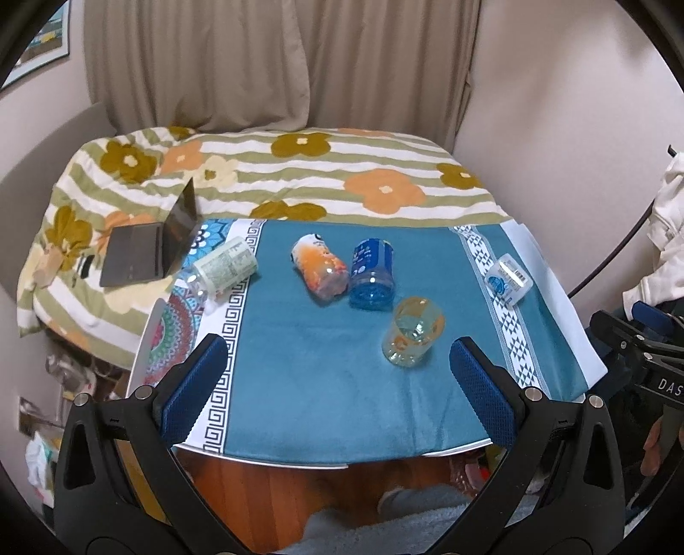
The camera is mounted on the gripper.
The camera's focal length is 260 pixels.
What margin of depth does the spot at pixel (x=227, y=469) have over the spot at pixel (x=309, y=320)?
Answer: approx. 0.332 meters
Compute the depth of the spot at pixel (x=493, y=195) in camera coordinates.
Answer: approx. 1.128 meters
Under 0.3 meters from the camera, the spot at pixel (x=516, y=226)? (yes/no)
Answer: no
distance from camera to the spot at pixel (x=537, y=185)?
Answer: approx. 0.836 meters
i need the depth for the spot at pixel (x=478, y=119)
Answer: approx. 1.135 meters
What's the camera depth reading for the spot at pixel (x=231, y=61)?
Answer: approx. 0.958 meters
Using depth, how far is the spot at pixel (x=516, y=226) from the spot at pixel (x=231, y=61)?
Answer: approx. 1.409 meters
